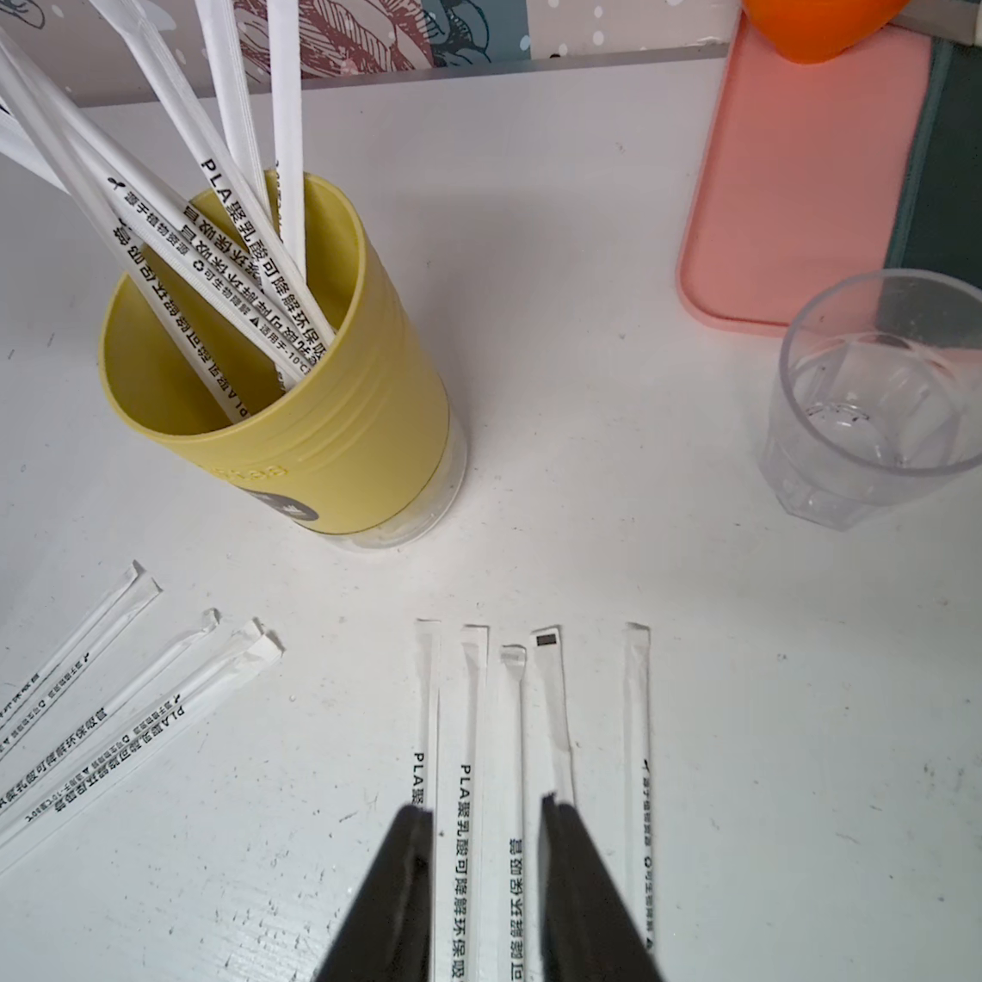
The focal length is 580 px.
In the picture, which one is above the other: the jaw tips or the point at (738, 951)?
the jaw tips
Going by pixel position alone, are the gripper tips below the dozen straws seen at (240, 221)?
yes
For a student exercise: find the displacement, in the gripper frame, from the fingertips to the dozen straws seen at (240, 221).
0.100 meters to the left, then 0.078 meters up, then 0.199 meters forward
